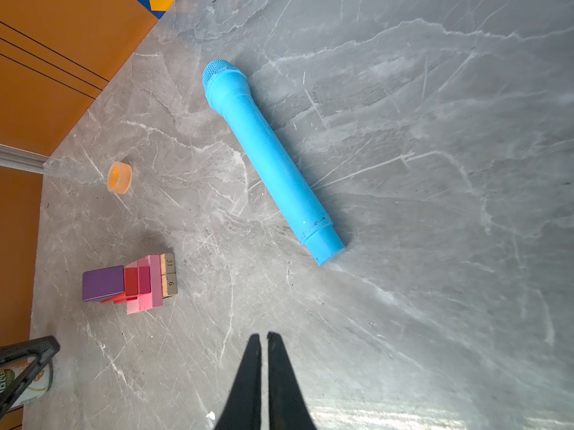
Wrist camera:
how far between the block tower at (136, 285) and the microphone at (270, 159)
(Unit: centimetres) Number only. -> 21.0
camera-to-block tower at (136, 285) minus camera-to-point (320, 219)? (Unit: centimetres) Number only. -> 7.7
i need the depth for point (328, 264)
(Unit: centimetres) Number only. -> 21.1
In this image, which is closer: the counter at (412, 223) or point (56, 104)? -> counter at (412, 223)
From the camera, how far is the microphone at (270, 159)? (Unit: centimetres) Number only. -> 21.1
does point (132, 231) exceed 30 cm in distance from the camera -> Yep
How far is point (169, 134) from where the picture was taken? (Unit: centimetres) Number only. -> 35.2
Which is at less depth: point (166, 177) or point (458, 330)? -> point (458, 330)
